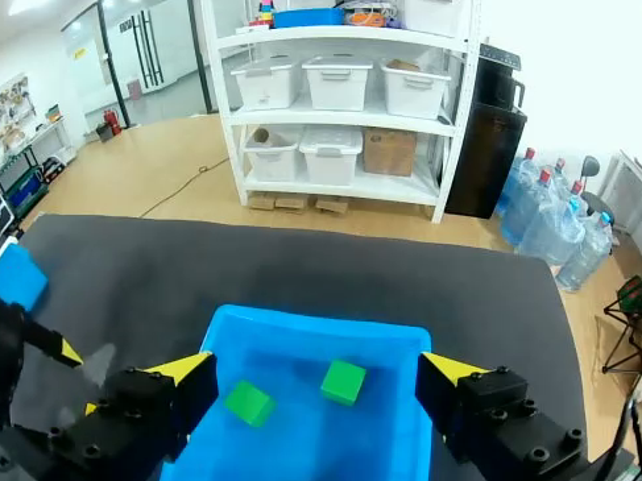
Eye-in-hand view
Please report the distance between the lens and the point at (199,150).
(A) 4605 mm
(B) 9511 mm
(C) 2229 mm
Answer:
(C)
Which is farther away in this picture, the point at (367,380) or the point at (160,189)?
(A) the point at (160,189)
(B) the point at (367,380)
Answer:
(A)
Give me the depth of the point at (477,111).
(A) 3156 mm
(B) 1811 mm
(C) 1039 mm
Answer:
(C)
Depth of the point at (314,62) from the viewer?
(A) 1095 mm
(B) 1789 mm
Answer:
(A)
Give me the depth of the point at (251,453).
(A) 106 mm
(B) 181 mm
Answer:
(B)
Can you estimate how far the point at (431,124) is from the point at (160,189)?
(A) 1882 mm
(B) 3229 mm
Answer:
(A)
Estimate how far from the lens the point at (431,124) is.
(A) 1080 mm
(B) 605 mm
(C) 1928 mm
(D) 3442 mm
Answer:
(A)
